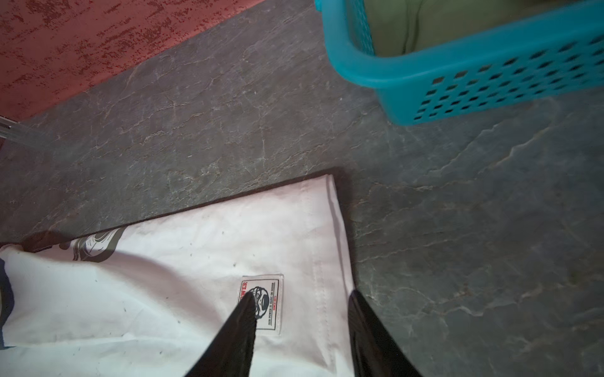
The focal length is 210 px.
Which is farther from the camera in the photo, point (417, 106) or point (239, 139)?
point (239, 139)

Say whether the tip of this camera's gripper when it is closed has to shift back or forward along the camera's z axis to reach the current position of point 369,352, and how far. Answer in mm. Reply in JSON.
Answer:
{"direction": "back", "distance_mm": 31}

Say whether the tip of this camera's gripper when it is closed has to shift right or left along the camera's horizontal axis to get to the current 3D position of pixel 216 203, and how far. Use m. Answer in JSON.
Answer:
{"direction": "left", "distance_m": 0.089}

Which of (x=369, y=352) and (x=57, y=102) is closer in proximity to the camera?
(x=369, y=352)

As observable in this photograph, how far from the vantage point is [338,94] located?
0.728ft

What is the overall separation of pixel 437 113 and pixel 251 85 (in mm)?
209

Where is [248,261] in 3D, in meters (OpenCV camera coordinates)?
(-0.047, 0.069, 0.202)

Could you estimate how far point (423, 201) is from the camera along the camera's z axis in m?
0.167

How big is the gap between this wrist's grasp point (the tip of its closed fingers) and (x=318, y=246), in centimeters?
8.8

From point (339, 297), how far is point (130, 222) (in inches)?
10.88

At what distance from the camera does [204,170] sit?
258 millimetres

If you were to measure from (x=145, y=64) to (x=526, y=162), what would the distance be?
524 mm

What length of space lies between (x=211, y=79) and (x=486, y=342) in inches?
14.76

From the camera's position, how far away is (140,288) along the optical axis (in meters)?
0.230

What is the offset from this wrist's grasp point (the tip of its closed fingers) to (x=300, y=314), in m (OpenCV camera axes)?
(0.003, 0.048, 0.078)

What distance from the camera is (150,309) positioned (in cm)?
22.0

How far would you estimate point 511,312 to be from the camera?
0.133 meters

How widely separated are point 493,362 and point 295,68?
0.953ft

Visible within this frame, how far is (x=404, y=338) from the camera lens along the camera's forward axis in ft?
0.485

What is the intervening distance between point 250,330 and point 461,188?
0.170m

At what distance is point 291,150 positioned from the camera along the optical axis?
223 millimetres

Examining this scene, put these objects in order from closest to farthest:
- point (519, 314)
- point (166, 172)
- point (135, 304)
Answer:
1. point (519, 314)
2. point (135, 304)
3. point (166, 172)

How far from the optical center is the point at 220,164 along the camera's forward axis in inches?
9.88

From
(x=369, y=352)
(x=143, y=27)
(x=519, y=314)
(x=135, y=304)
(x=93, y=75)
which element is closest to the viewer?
(x=369, y=352)

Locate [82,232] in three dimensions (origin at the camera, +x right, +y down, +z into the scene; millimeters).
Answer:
(-311, 65, 304)

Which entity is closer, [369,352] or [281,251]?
[369,352]

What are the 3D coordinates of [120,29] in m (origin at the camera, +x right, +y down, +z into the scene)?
(-0.304, -0.247, 0.360)
